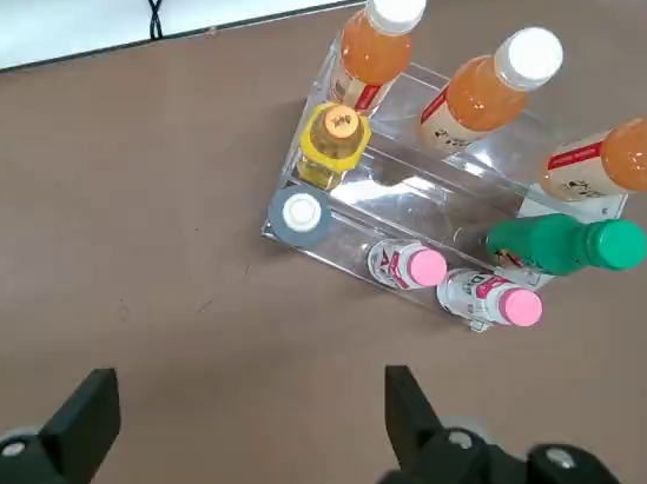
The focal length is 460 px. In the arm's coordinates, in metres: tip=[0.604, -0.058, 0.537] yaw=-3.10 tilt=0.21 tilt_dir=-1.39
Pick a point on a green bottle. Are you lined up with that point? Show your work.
Green bottle: pixel (550, 244)
Where the gripper would land: (287, 279)
Gap right in the picture: about 0.271 m
Gap up in the picture: about 0.046 m
Picture right, in the arm's axes = (cos(yaw), sin(yaw)) = (cos(-3.10), sin(-3.10)) = (-0.999, -0.042)
Picture up, in the arm's axes = (-sin(yaw), cos(yaw)) = (0.042, -0.999)
Move = gap right * picture right + gap up * picture up = 0.271 * (-0.999, -0.042) + 0.046 * (0.042, -0.999) = (-0.269, -0.057) m
New position = tip + move = (0.604, -0.058) + (-0.269, -0.057) = (0.335, -0.115) m
Length of the move = sqrt((-0.269)^2 + (-0.057)^2) = 0.275 m
Lined up (within 0.02 m)? 0.275 >= 0.02, so no
